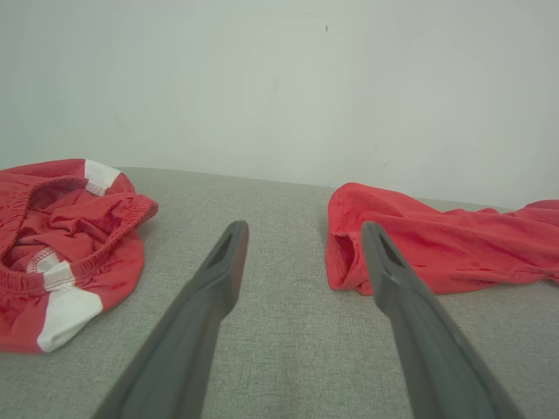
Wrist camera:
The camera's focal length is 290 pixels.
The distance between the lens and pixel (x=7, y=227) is 241 millimetres.
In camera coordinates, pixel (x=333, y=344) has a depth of 203 millimetres.
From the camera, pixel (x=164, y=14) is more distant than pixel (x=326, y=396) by 350 millimetres.
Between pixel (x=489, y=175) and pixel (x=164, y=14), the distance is 782 millimetres.
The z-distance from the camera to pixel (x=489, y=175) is 643 millimetres.
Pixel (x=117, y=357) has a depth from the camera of 186 millimetres.
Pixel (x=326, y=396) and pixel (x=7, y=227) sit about 293 millimetres from each other.
